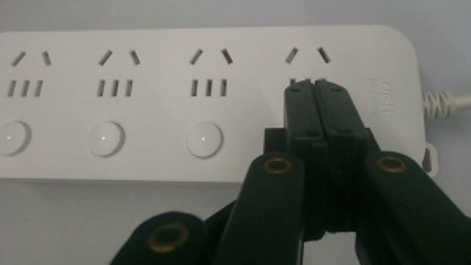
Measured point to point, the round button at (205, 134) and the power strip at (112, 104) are 4 cm apart.
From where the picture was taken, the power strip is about 15 cm away.
